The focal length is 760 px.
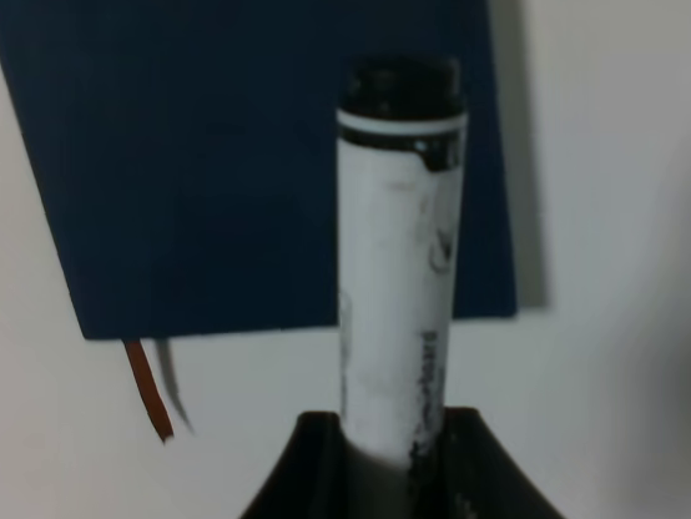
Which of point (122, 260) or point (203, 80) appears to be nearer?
point (203, 80)

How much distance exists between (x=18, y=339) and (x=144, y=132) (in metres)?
0.110

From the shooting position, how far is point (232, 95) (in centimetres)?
23.5

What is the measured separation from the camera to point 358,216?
85 mm

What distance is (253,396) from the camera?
287 mm

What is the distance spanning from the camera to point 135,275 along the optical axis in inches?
10.34

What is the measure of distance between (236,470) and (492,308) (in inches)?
5.03

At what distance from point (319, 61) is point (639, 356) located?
5.58 inches

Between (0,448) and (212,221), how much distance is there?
0.151 meters

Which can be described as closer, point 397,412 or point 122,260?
point 397,412

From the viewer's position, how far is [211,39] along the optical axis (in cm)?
23.0

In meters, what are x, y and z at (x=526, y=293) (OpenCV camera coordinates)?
(0.061, 0.011, 0.253)

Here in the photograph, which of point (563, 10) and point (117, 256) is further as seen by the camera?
point (117, 256)

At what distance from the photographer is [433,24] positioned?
21.6 centimetres

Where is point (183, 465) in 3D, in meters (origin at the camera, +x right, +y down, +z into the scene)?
(-0.064, 0.082, 0.304)

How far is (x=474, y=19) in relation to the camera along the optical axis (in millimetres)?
213

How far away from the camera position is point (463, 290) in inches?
9.39

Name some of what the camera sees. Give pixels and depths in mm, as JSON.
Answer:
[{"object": "pen", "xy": [398, 261], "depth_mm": 85}, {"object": "notebook", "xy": [250, 149], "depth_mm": 239}, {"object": "ribbon bookmark", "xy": [150, 392], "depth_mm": 292}]
